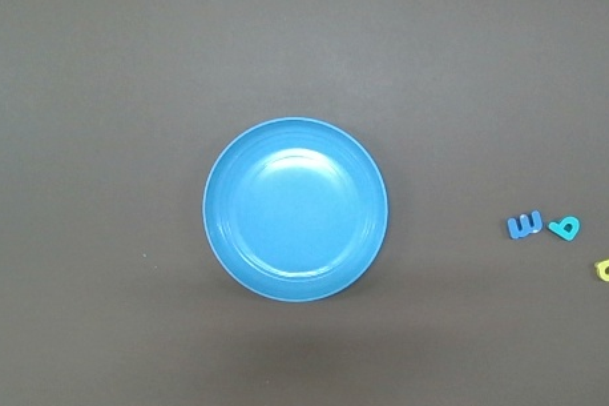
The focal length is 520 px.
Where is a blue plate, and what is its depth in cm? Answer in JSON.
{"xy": [294, 191], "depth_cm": 56.3}
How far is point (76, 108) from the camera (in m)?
0.563
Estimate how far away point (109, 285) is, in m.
0.587
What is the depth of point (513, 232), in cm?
57.0
